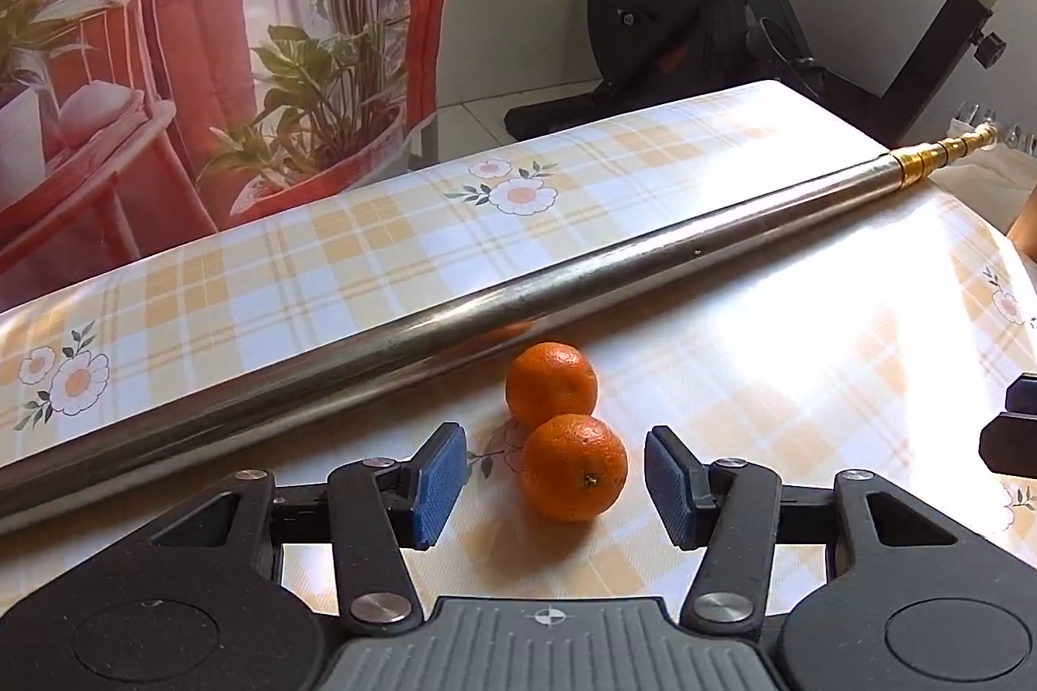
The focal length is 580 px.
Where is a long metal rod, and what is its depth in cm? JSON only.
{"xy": [266, 403], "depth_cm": 19.6}
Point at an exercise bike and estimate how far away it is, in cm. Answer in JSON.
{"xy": [688, 7], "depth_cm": 98.5}
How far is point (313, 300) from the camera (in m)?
0.268
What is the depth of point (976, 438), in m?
0.234
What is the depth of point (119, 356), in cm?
23.0
